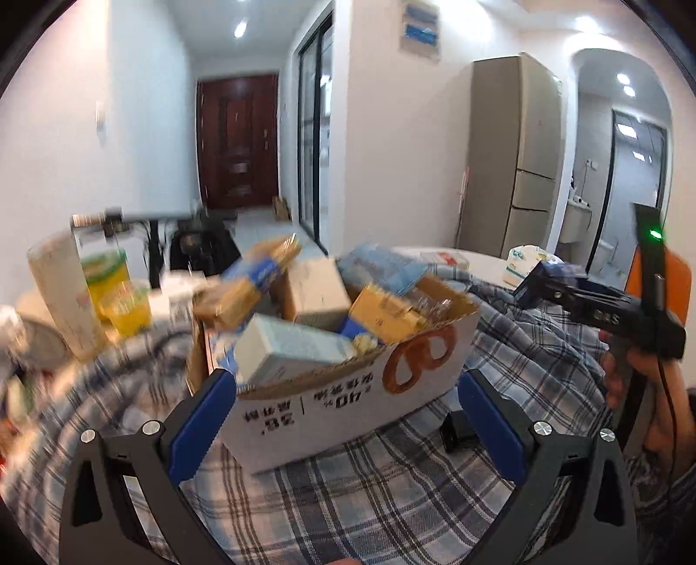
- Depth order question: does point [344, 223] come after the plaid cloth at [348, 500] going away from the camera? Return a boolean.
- true
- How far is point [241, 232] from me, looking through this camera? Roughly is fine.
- 116 inches.
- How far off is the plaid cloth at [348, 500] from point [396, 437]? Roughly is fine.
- roughly 3 inches
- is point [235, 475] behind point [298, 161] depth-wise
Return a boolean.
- false
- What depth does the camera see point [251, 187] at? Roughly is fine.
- Looks like 139 inches.
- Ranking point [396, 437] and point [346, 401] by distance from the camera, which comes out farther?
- The more distant is point [396, 437].
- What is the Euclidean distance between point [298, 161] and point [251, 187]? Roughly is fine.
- My estimate is 46 inches.
